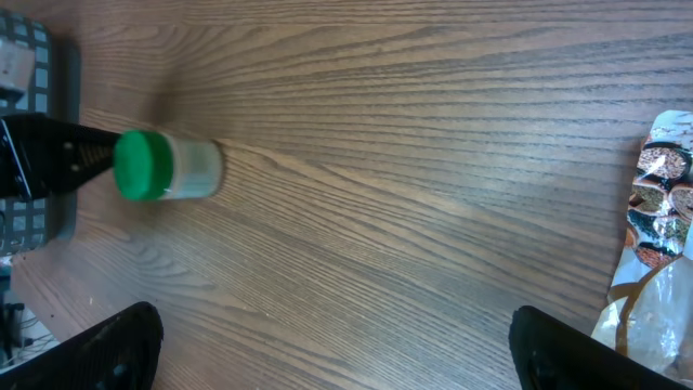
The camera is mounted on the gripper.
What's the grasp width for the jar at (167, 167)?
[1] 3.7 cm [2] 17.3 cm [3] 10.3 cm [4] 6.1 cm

4

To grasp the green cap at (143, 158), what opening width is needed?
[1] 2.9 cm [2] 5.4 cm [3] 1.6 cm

2

